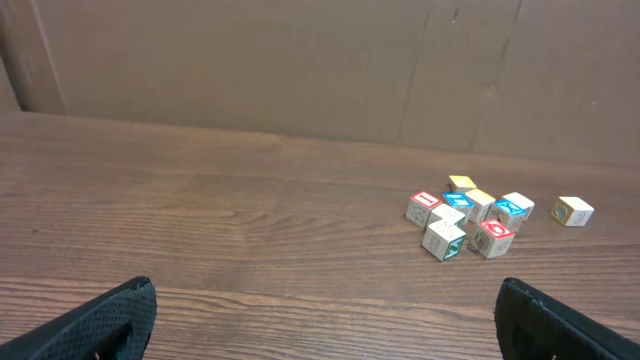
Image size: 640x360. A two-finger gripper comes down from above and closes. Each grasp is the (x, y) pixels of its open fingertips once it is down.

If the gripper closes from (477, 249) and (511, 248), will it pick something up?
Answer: Yes

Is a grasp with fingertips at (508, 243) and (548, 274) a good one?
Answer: No

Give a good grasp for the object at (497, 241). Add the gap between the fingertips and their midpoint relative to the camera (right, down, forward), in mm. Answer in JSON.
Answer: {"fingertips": [[462, 242], [514, 242]], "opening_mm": 67, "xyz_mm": [197, 73, 382]}

